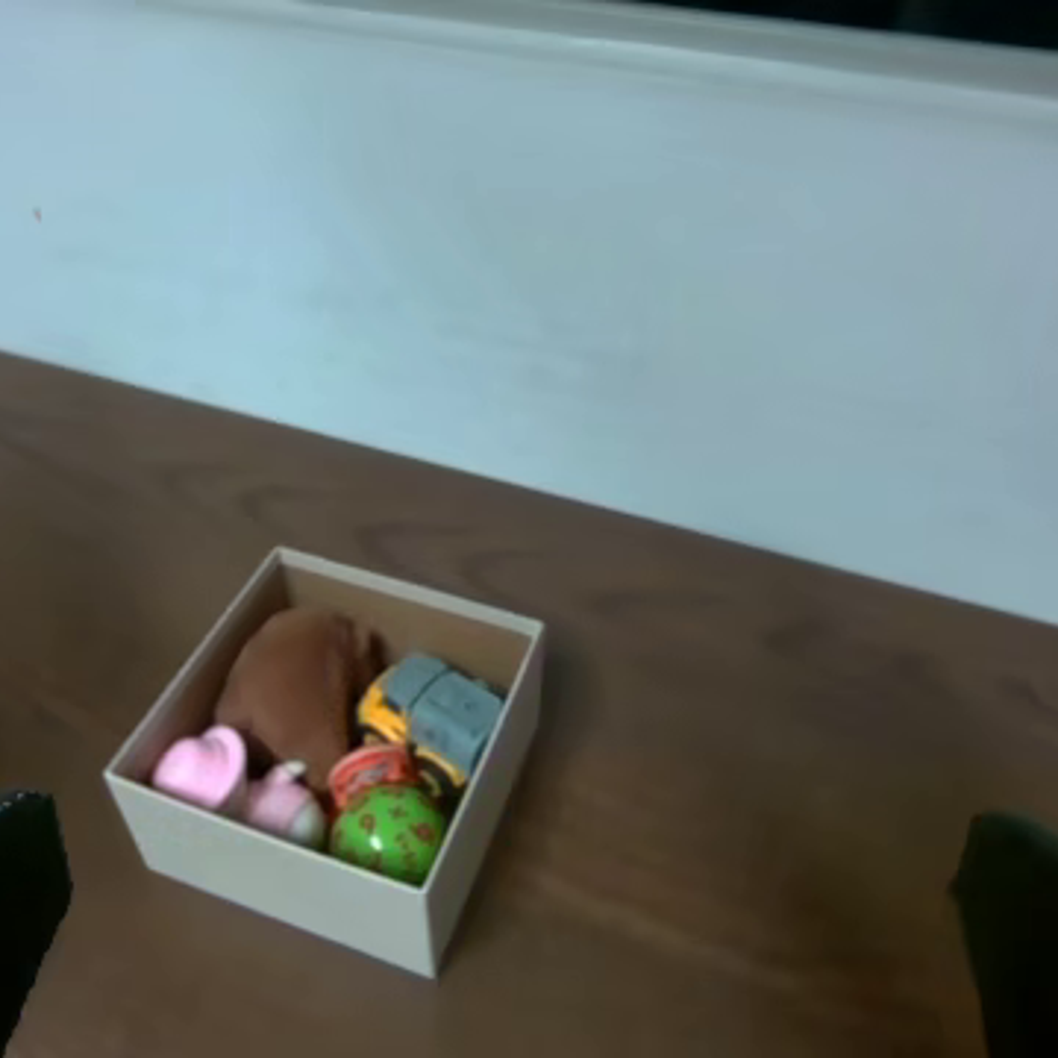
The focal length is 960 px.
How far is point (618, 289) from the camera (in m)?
0.663
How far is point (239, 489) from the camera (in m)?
0.830
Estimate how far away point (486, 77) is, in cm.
59.7
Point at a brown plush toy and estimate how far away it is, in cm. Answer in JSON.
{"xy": [307, 671], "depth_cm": 58.3}
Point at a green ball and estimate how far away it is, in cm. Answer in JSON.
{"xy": [389, 824], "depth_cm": 52.5}
